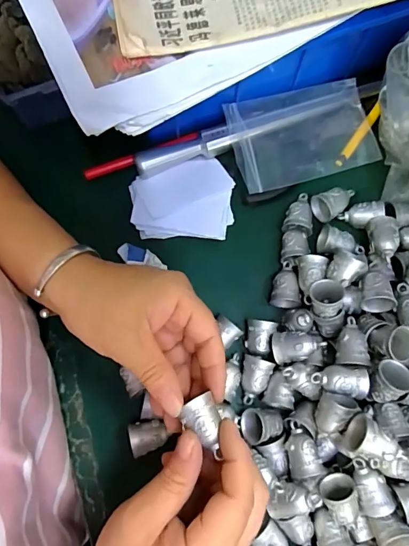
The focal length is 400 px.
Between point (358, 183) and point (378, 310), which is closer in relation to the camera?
point (378, 310)

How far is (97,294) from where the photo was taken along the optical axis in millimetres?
234

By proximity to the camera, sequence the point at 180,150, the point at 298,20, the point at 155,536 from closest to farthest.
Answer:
1. the point at 155,536
2. the point at 298,20
3. the point at 180,150

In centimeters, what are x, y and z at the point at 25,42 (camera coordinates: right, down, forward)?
(-13.6, -17.5, 30.5)

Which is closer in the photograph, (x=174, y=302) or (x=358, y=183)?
(x=174, y=302)

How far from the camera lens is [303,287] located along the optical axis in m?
0.32

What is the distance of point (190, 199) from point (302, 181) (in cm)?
9.7

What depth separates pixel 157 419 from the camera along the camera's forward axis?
0.30 metres

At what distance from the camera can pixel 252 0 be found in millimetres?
281

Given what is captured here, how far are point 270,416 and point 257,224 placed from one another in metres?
0.16

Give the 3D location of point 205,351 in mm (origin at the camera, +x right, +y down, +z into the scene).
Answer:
(1, 49, 251)

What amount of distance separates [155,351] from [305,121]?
0.25 m

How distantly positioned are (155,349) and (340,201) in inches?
8.06

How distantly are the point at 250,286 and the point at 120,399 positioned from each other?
13.9cm

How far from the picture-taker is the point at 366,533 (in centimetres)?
28.0

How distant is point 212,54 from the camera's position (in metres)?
0.28

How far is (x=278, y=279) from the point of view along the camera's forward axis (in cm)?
32.5

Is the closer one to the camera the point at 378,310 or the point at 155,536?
the point at 155,536

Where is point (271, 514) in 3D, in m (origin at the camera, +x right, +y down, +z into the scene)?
(0.047, 0.169, 0.282)

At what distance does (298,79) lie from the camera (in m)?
0.35

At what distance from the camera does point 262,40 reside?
28.0 cm

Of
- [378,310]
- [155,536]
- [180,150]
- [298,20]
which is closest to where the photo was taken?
[155,536]

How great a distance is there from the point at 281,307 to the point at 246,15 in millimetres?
218
